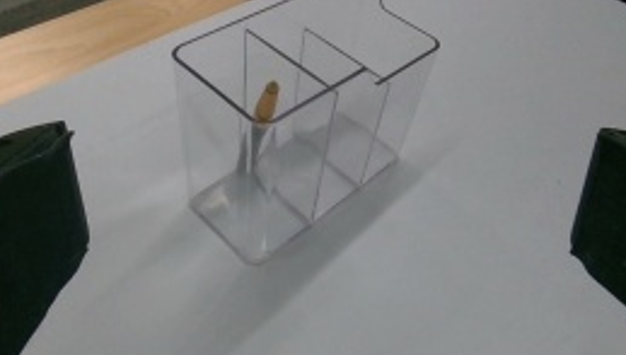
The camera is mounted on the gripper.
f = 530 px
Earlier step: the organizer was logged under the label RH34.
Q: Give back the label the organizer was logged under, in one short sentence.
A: The organizer was logged under the label RH34.
Q: distance camera the point near x=257, y=136
Use millimetres.
A: 202 millimeters.
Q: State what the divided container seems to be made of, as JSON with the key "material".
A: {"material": "clear plastic"}
Q: Report the depth value at pixel x=371, y=117. Use millimetres.
A: 262 millimeters.
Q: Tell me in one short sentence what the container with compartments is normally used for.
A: It is normally used to store and sort small items such as utensils or stationery.
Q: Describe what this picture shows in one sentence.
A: A clear divided container holding a utensil with a tan, wood-like handle stands on a white surface, with dark gripper fingers at the left and right edges.
